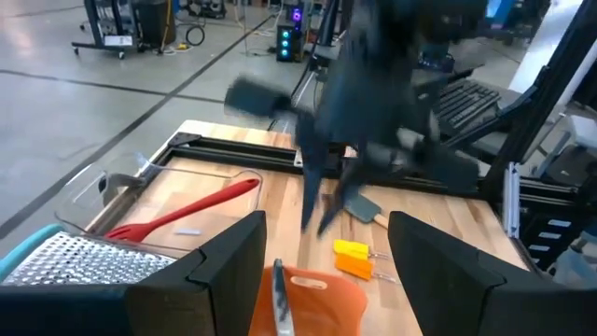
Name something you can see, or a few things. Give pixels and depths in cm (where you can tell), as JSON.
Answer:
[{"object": "clear bin", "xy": [121, 202]}, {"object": "red spoon", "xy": [187, 210], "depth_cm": 47.8}]

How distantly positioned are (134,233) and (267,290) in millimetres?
226

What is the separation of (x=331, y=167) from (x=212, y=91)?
288.5 centimetres

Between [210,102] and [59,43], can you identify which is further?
[59,43]

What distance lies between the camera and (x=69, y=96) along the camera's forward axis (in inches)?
108.09

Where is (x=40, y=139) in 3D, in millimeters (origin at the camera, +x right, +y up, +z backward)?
(-1889, 227, -2164)

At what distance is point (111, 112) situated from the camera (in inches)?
102.03

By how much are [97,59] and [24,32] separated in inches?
49.73

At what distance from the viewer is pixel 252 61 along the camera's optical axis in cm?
410.1

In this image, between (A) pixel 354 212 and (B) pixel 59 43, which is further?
(B) pixel 59 43

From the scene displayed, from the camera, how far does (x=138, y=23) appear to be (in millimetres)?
3835

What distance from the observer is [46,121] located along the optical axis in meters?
2.356

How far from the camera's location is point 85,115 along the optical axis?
250.0 centimetres

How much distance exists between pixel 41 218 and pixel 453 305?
2.079m

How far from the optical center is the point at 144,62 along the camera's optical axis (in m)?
3.657

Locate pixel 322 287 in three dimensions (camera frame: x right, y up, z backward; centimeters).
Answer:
(2.7, -15.0, -38.9)

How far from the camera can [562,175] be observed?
1.294 m

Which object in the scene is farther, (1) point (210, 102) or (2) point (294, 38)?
(2) point (294, 38)
